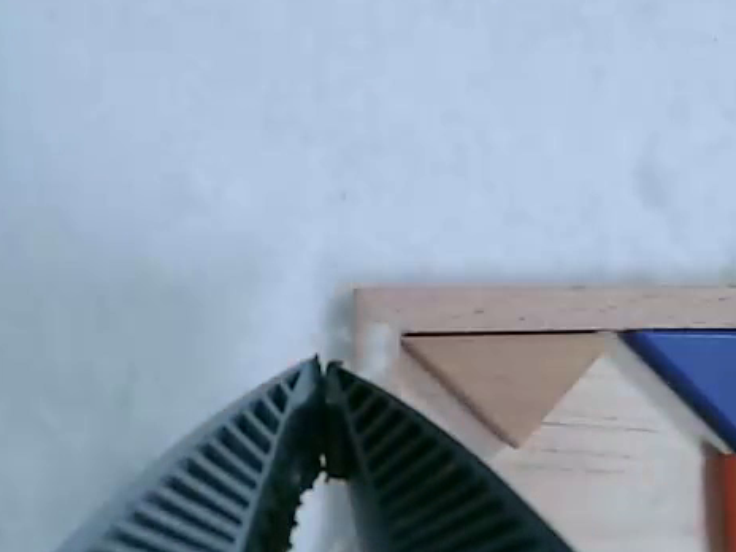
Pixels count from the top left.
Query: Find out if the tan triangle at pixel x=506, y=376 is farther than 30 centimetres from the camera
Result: No
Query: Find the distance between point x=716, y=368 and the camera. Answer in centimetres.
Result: Looks like 16.1 centimetres.
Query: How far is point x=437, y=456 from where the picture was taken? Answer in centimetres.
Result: Approximately 10.2 centimetres.
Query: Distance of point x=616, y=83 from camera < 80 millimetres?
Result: No
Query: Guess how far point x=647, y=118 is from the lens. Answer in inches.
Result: I'd estimate 7.0 inches.
